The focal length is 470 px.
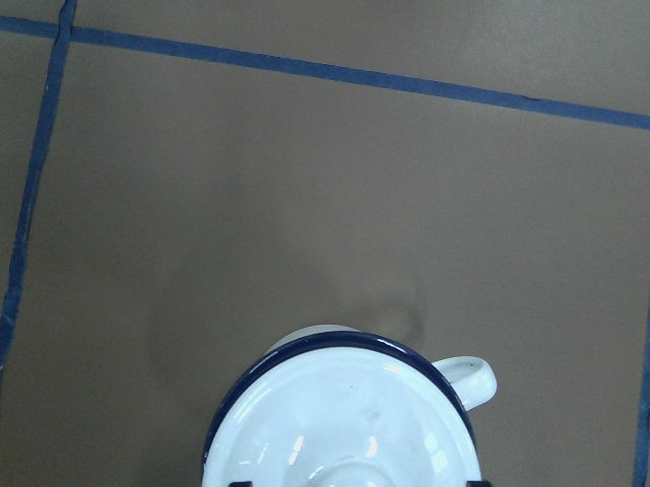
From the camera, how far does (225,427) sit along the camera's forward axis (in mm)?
175

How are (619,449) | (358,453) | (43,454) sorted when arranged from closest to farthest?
(358,453) < (43,454) < (619,449)

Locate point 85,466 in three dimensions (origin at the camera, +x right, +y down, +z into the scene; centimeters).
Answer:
(-14.2, 13.0, 27.8)

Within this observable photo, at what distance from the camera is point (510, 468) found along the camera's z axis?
0.964ft

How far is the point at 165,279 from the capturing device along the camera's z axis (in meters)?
0.289

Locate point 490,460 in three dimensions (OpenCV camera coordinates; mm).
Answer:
(102, 133, 293)

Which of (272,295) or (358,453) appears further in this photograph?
(272,295)

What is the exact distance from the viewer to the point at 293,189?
0.298 m

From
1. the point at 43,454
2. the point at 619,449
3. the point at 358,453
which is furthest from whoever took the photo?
the point at 619,449

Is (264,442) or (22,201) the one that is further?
(22,201)

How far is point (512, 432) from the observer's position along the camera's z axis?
0.295m

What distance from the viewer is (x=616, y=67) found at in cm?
31.7

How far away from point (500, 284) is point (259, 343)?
0.513 feet

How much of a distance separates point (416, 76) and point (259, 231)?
0.471 feet

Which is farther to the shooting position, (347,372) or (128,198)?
(128,198)

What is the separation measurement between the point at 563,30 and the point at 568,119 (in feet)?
0.200

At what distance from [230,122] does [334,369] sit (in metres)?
0.186

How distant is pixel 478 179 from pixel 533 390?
13.9cm

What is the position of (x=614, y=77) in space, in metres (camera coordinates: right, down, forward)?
(0.195, -0.114, 0.316)

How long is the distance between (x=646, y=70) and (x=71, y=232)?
390 mm

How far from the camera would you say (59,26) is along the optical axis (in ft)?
0.975

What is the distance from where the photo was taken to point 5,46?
294 millimetres

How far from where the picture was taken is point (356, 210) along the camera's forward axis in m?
0.299
